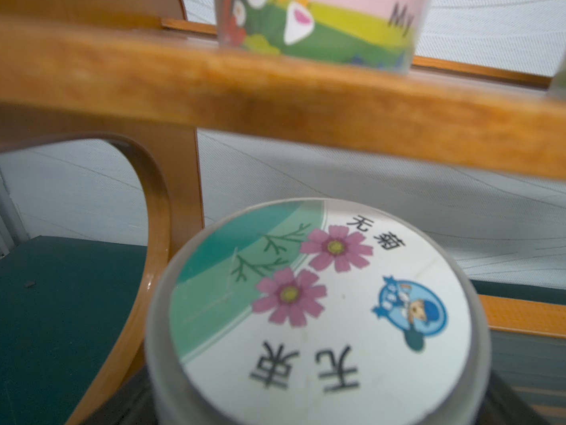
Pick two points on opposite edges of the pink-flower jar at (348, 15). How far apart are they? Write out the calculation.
Real size ≈ 4.7 cm
Opposite edges: (216, 15), (424, 15)
Size in pixels = 424 − 216 = 208 px
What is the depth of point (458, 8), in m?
0.28
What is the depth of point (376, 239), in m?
0.09
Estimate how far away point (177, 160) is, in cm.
12.9
